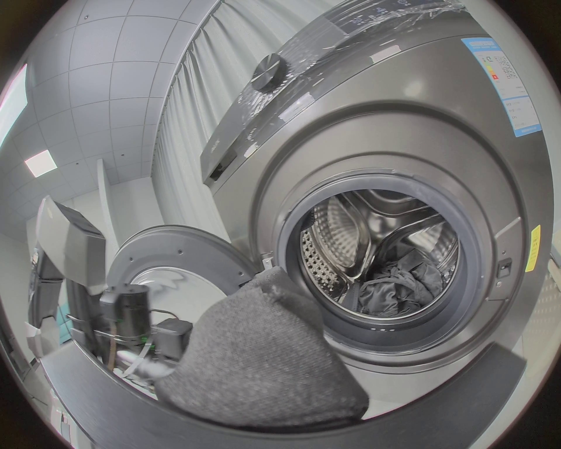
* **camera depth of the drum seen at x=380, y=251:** 418 millimeters
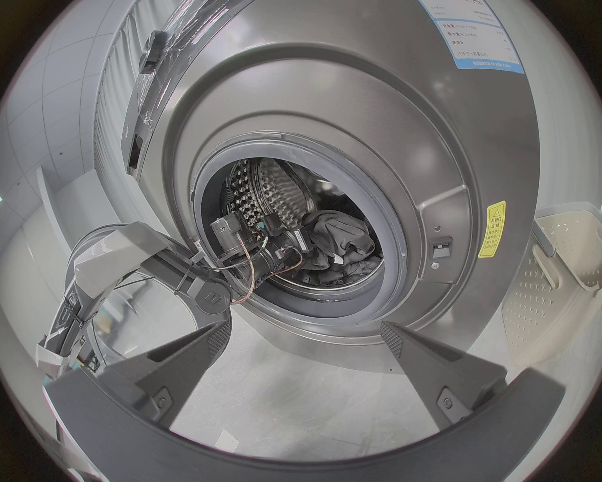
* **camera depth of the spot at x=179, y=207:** 251 millimeters
